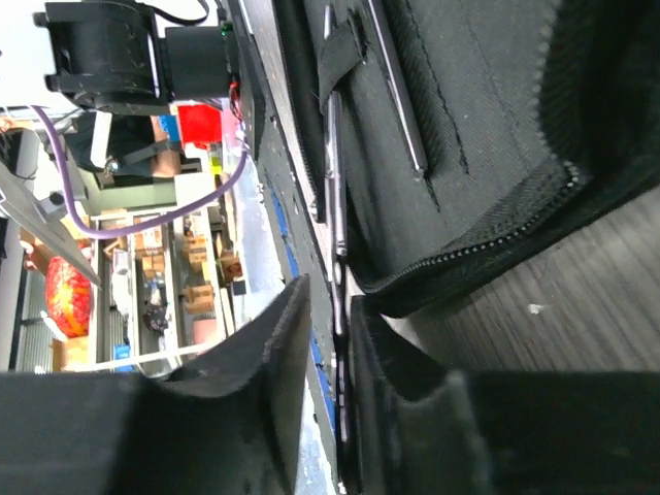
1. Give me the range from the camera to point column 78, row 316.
About 369.7cm
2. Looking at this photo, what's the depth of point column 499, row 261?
About 8.3cm
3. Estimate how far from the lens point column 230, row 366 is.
About 8.3cm
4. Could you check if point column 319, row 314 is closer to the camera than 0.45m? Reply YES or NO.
YES
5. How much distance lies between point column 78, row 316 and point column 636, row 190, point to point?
About 425.7cm
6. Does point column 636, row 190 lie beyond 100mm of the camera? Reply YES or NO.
NO
